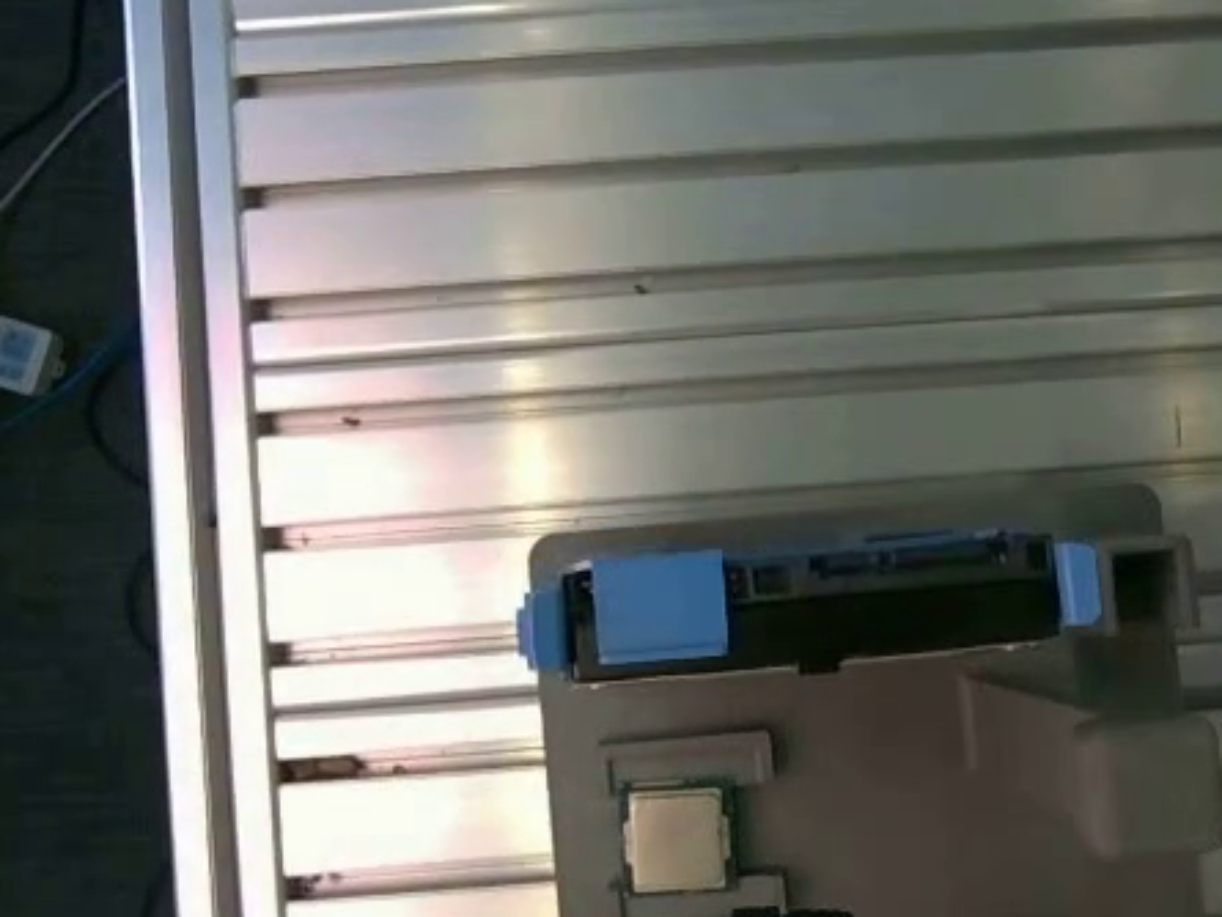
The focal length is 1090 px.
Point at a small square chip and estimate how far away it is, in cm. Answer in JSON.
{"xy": [674, 836], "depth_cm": 35.1}
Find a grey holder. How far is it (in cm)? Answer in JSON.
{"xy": [943, 805], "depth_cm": 36.7}
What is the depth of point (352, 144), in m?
0.378
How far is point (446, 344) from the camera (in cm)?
37.7
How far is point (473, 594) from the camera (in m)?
0.373
